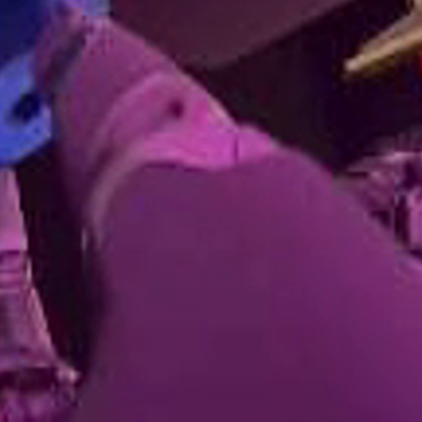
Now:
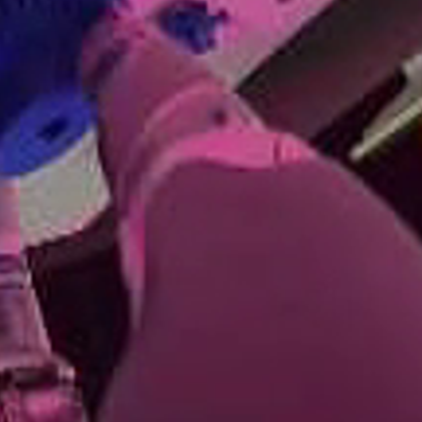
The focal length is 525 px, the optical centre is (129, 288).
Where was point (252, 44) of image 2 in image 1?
out of view
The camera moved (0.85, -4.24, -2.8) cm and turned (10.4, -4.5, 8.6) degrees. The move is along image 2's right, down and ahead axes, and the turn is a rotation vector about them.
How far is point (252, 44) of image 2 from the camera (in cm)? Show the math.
In image 1: out of view, so can't triangulate
Estimated depth ≈ 22.3 cm
